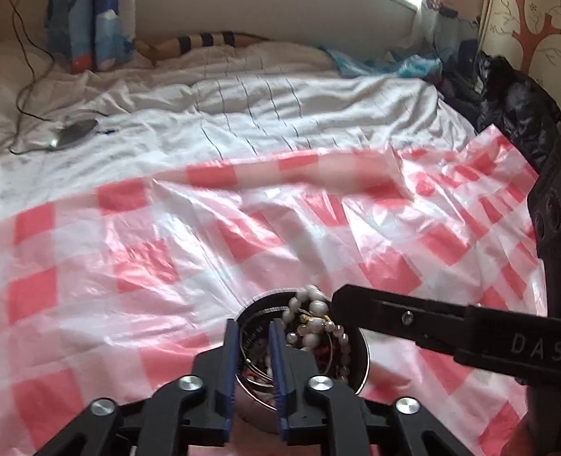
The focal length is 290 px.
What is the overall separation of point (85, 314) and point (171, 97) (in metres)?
0.52

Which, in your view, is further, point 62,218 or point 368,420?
point 62,218

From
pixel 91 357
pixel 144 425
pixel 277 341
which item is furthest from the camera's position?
pixel 91 357

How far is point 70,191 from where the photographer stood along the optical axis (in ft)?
0.92

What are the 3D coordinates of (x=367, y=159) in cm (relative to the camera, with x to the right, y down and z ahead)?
(12.7, -10.1, 39.9)

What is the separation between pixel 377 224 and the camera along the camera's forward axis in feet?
1.11

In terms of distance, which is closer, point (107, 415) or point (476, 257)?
point (107, 415)

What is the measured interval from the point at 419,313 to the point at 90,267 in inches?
9.83

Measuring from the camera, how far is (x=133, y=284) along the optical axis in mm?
216

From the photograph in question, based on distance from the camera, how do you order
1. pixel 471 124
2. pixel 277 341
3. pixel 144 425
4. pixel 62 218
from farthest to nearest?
1. pixel 471 124
2. pixel 62 218
3. pixel 277 341
4. pixel 144 425

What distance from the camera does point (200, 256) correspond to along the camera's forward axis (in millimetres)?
262

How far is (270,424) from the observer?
14.8cm

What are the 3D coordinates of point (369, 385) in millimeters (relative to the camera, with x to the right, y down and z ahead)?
(74, 122, 195)

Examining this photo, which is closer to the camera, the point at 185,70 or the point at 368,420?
the point at 368,420

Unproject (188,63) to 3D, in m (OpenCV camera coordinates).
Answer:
(-0.234, -0.456, 0.662)

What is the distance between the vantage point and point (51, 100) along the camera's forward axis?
0.45 m

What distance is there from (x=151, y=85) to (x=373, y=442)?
738 millimetres

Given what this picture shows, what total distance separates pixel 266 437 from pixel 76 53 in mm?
840

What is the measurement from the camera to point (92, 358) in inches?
6.06

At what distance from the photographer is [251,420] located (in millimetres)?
157

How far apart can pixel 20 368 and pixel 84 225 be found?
162 millimetres

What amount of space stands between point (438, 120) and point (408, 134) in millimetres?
215

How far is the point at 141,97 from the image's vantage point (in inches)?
20.72
